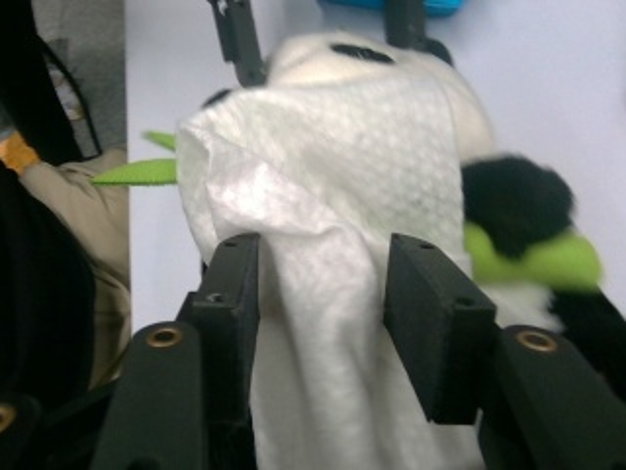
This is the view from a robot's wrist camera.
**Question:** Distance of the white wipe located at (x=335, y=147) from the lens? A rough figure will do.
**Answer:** about 0.13 m

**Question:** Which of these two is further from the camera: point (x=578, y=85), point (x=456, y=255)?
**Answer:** point (x=578, y=85)

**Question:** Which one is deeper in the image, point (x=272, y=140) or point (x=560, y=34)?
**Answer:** point (x=560, y=34)

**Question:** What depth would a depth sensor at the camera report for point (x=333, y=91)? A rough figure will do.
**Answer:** about 0.13 m

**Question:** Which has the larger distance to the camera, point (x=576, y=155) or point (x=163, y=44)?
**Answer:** point (x=163, y=44)

